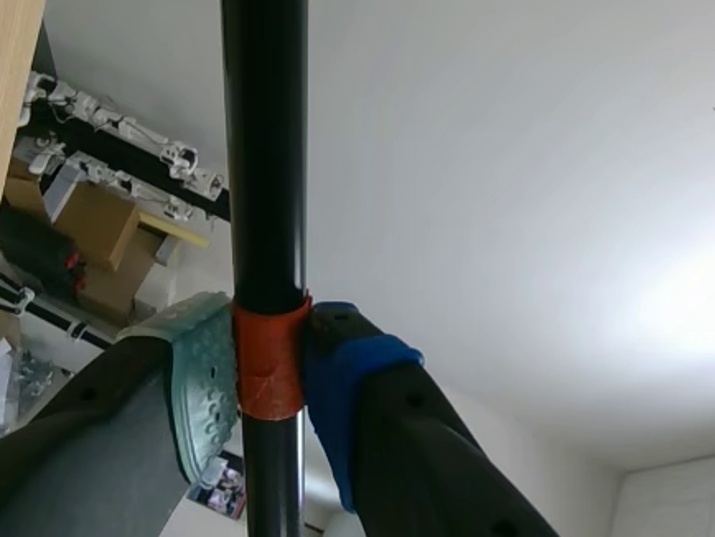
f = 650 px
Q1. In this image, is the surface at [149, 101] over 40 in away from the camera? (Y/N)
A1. Y.

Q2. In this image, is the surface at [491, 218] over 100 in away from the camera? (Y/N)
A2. N.

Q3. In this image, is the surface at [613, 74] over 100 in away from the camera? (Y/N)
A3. N.

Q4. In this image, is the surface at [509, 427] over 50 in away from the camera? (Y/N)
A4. Y.

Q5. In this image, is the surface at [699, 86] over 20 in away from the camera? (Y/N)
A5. Y.

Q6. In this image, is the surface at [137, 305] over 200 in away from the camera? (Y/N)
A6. N.

